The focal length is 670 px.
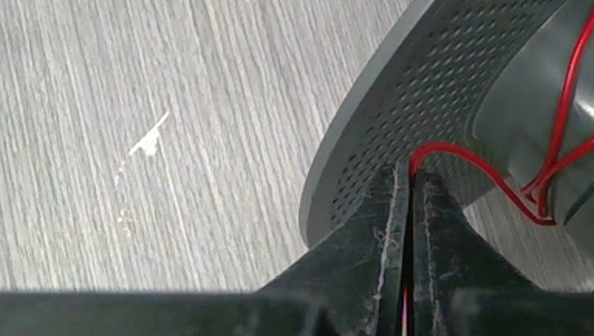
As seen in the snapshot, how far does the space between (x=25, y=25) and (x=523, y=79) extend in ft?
0.787

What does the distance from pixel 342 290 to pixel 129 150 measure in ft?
0.768

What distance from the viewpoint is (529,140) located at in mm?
163

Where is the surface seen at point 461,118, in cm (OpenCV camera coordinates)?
(4.3, -1.3, 17.0)

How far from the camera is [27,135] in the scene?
1.014 ft

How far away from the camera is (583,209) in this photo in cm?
16.0

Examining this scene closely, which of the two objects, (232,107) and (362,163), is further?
(232,107)

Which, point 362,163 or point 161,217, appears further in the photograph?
point 161,217

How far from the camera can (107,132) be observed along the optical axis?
0.306 metres

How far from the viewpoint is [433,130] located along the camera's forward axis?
167mm

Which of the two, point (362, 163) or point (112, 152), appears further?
point (112, 152)

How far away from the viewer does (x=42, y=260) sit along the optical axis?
29.9 centimetres

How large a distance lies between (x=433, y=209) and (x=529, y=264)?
185 mm

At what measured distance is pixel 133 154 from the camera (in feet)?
0.995

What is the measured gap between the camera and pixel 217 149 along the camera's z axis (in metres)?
0.300

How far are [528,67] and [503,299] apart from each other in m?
0.136

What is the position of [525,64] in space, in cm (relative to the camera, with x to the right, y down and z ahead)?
(5.6, -2.5, 15.8)
